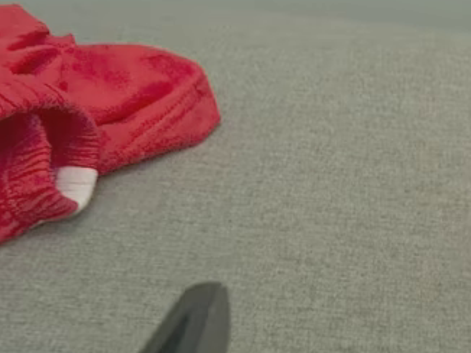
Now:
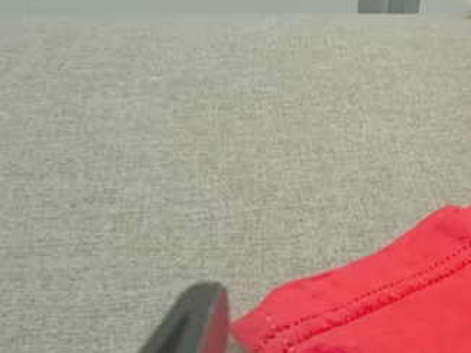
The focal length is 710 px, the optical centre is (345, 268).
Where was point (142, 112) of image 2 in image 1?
[451, 116]
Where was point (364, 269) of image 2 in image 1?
out of view
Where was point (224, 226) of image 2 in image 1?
out of view
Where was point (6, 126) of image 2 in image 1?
[337, 114]
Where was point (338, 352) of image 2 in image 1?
out of view
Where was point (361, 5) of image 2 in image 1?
out of view
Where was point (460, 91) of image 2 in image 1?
out of view
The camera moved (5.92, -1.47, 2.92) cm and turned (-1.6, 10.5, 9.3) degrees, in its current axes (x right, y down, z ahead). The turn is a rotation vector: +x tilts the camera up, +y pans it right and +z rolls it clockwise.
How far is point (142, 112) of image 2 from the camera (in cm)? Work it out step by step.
In image 1: (451, 116)
Lens distortion: small
With the camera's turn undone = (451, 116) rotated by (1.6, -10.5, -9.3) degrees = (293, 92)
Parallax in x = 293 - 142 = 151 px
Pixels from centre = 293 - 345 = -52 px
Depth = (focal length × move right - pixels from centre × move ahead) / parallax = (710 × 5.92 - (-52) × 2.92) / 151 = (4203.2 - (-151.84)) / 151 = 4355.04 / 151 = 28.8 cm
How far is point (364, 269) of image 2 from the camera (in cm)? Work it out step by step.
In image 1: out of view, so can't triangulate
Estimated depth ≈ 21.4 cm
